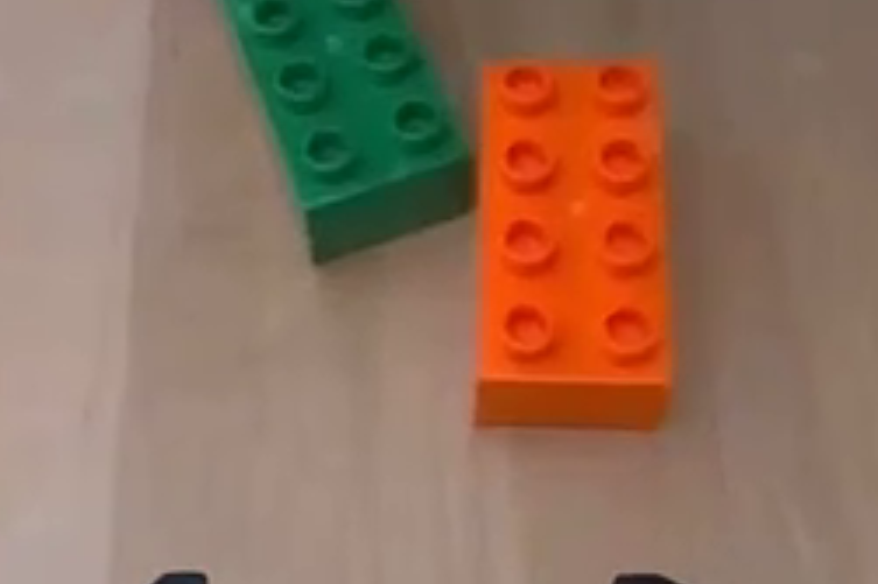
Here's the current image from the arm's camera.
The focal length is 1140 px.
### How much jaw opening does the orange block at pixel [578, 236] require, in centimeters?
3.0 centimeters

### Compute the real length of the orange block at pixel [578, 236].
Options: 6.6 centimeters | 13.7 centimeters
6.6 centimeters

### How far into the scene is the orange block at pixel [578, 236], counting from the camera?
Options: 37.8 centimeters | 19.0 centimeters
19.0 centimeters

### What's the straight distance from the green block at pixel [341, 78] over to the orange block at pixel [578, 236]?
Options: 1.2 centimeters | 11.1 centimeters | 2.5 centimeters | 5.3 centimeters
5.3 centimeters

